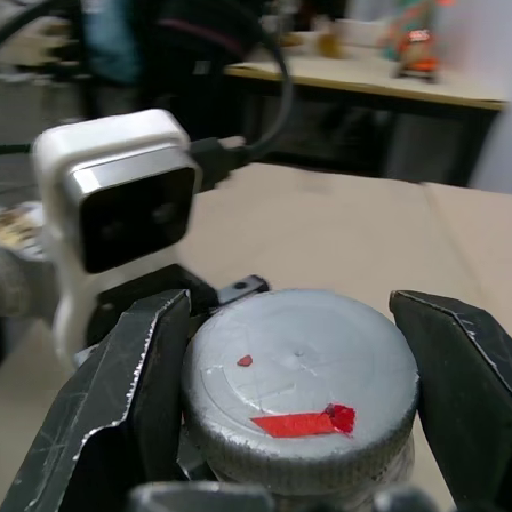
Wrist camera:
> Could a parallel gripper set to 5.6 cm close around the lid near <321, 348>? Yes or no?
Yes.
